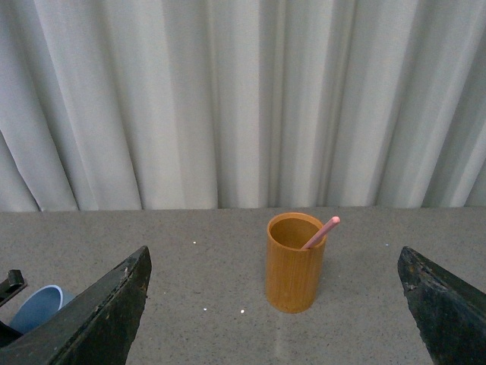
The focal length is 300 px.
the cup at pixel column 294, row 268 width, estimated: 2.9 in
